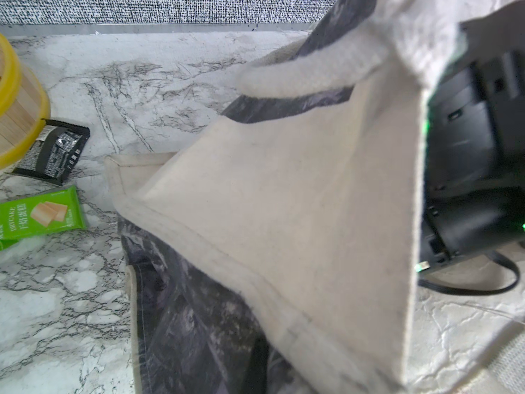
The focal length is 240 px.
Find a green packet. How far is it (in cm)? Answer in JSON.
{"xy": [35, 217], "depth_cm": 25.0}
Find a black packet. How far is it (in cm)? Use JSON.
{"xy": [54, 151], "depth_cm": 26.6}
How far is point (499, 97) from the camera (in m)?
0.087
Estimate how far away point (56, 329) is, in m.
0.239
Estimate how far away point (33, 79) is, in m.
0.275
